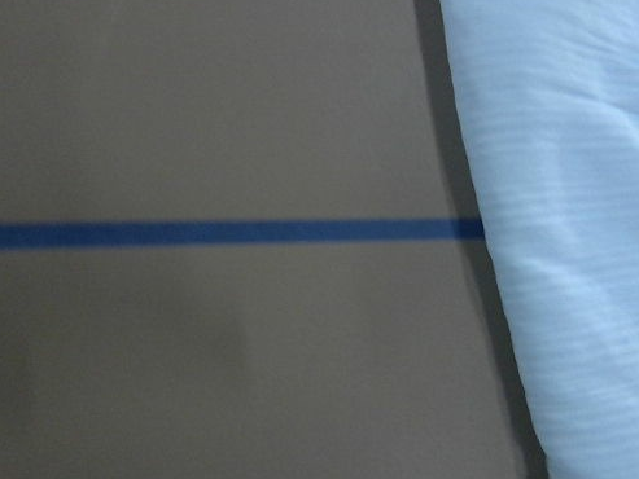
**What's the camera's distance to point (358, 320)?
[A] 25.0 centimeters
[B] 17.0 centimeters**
A

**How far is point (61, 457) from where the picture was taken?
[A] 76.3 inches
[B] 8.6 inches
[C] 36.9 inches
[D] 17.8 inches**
B

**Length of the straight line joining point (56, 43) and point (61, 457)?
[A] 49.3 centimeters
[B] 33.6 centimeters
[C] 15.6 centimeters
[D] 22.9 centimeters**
C

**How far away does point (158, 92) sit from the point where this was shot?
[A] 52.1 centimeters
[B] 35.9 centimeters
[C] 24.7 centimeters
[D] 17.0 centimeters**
C

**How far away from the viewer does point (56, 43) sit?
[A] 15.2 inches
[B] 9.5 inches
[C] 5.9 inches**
B

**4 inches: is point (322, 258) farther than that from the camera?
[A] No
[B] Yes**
B

